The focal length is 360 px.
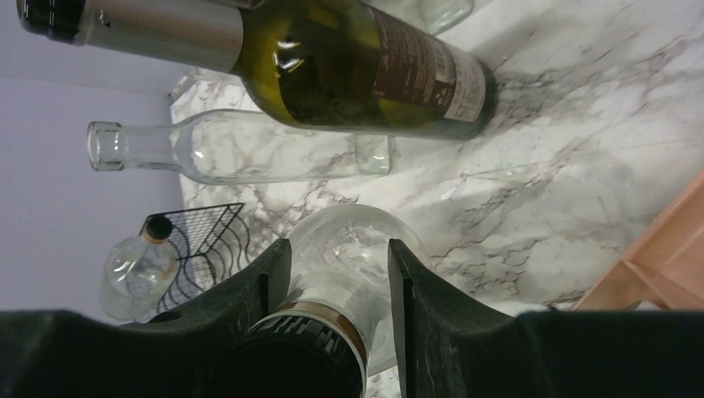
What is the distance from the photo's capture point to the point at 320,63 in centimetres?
16.5

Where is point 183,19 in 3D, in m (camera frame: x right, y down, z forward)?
(-0.064, -0.068, 0.134)

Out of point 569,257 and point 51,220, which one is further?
point 51,220

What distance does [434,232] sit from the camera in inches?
13.91

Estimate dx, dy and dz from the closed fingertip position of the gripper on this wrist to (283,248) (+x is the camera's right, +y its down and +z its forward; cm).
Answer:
(-2.0, -0.2, -1.8)

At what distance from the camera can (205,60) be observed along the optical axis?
150 mm

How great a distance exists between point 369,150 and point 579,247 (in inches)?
8.66

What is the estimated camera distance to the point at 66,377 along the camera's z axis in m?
0.04

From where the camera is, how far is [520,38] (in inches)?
11.16

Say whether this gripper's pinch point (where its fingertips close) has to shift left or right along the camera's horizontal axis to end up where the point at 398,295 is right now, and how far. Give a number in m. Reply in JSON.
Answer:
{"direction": "right", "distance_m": 0.020}

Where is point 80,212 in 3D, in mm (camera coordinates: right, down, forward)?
(-523, 22, 680)

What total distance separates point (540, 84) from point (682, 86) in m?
0.08

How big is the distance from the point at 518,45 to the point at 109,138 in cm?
29.9

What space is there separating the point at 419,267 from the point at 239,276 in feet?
0.17

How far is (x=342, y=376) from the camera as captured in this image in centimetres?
8.9

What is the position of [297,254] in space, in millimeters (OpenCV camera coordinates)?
(-26, 25, 168)

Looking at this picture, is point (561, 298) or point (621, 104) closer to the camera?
point (621, 104)

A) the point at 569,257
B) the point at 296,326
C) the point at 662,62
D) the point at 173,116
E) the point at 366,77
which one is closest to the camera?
the point at 296,326

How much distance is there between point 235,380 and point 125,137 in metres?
0.20

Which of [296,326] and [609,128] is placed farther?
[609,128]

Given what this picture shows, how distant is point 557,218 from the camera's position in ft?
0.91

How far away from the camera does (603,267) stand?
0.846 feet

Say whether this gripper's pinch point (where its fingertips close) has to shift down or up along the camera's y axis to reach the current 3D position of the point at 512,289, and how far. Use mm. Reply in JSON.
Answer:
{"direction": "down", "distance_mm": 57}

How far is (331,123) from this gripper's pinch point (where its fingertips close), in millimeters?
79

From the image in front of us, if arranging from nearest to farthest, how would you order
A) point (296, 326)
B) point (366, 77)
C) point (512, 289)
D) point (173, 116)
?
point (296, 326) → point (366, 77) → point (512, 289) → point (173, 116)

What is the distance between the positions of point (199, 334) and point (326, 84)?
13.6cm

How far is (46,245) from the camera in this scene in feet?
2.10
